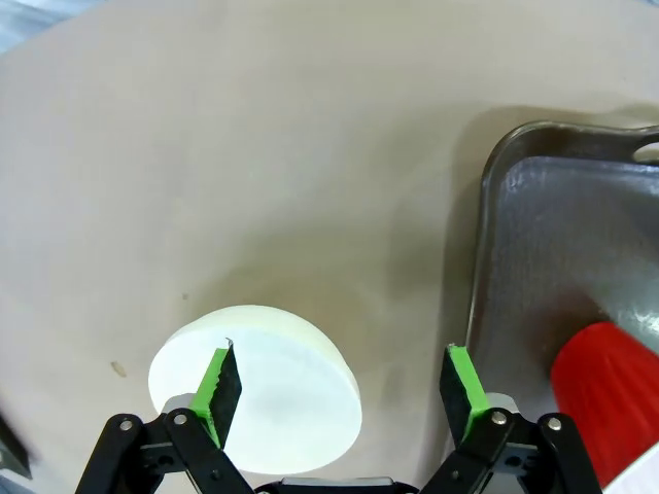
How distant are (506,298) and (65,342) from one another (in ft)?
1.02

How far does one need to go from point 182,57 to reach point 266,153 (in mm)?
66

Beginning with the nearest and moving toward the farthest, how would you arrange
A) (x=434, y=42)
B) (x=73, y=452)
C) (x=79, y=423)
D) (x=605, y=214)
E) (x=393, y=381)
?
(x=434, y=42), (x=605, y=214), (x=393, y=381), (x=79, y=423), (x=73, y=452)

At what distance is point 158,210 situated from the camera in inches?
7.39

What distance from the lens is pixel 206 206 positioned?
18.6 cm

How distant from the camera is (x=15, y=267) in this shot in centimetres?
21.0

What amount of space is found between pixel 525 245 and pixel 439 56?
0.351 ft

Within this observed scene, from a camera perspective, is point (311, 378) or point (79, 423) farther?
point (79, 423)

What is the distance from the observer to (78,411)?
0.893ft

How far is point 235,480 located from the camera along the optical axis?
0.07 m

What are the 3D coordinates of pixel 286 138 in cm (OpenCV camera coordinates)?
(-2.1, -5.5, 17.0)

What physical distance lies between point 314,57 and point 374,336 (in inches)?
6.03

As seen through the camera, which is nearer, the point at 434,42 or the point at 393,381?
the point at 434,42

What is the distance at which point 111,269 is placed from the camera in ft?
0.67

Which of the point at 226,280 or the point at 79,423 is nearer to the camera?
the point at 226,280

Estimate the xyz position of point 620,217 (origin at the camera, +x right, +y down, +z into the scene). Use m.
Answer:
(0.167, -0.022, 0.169)

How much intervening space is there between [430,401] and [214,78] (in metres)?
0.23

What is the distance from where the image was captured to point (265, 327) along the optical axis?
0.509 feet

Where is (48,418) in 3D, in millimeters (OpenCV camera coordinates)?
(-299, 173, 288)

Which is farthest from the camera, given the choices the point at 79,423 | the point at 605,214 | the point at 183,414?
the point at 79,423

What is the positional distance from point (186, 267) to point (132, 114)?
0.09 m

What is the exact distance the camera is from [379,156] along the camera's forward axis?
172mm

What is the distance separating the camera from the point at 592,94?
0.15 meters
